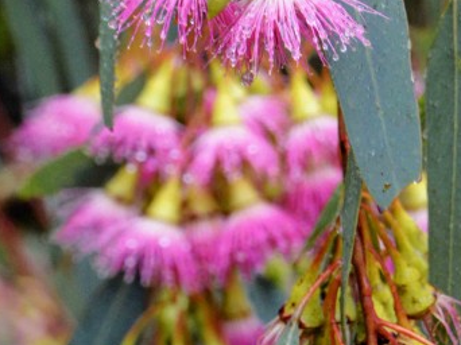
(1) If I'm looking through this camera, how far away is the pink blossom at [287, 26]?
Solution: roughly 39.6 cm
